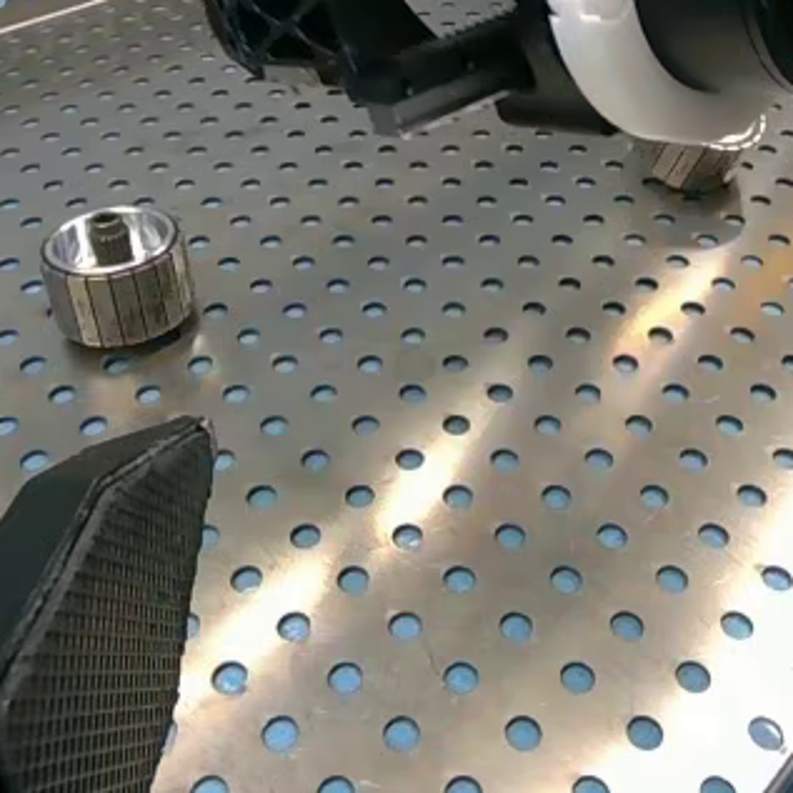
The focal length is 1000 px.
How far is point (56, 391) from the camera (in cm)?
25.2
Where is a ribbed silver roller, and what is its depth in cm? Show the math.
Position in the image: (116, 263)
Opposite edges: (49, 289), (187, 264)
Span in pixels = √((187 − 49)² + (289 − 264)²) = 140 px
Physical span ≈ 3.5 cm
Depth = focal length × physical span ÷ span in pixels = 1000 × 3.5 ÷ 140 = 25.0 cm
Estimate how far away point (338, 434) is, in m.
0.240
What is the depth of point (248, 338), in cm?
26.8
